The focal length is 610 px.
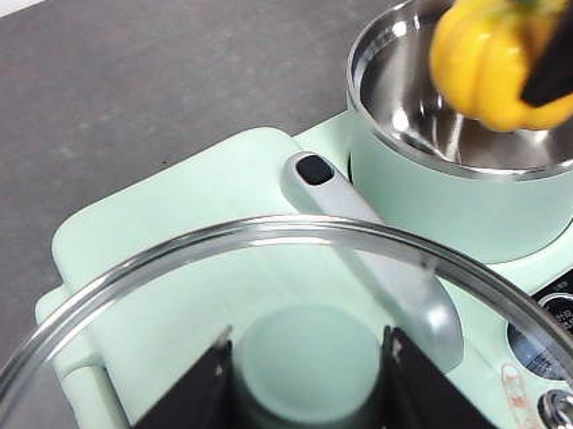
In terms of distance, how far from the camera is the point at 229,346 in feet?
0.38

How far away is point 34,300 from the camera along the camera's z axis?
1.462 feet

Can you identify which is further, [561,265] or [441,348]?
[561,265]

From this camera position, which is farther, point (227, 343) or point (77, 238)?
point (77, 238)

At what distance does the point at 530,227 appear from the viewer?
0.34 m

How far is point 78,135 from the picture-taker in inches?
21.35

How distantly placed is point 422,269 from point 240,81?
42.0 centimetres

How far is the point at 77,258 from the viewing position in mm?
357

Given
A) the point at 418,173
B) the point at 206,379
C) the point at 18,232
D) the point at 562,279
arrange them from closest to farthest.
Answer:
the point at 206,379 → the point at 418,173 → the point at 562,279 → the point at 18,232

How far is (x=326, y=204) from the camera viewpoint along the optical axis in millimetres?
320

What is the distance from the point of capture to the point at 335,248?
188 millimetres

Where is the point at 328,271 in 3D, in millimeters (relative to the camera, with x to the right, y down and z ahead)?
(13, 18, 188)

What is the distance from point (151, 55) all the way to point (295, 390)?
0.55 meters

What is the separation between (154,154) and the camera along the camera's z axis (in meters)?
0.52

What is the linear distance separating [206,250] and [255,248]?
15 millimetres

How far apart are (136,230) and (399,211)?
156mm

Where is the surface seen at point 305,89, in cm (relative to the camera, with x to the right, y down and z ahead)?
(1.7, -11.4, 55.5)

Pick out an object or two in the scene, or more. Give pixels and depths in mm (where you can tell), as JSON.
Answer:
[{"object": "open small steamer", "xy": [476, 193], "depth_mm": 315}, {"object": "glass lid", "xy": [139, 328]}, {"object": "yellow-orange pumpkin", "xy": [491, 53], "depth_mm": 282}]
